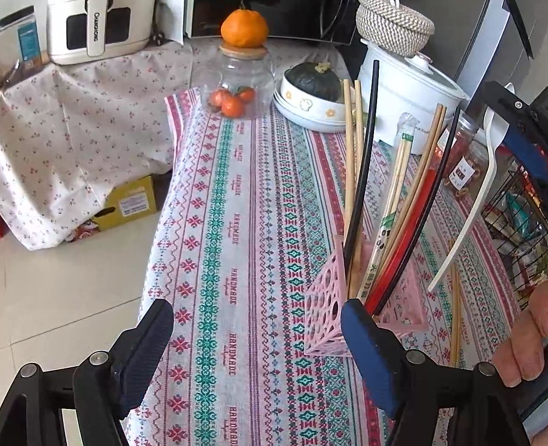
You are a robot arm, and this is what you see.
the patterned tablecloth at (241, 207) camera distance: 13.2 in
the orange at (244, 29) z-depth: 14.0 in
depth to the pink lattice utensil holder at (324, 309): 8.2 in
the point at (219, 180) distance from lens: 14.1 in
deeper object, the point at (339, 10) vs the point at (343, 267): the point at (339, 10)
depth of the point at (375, 293): 8.8 in
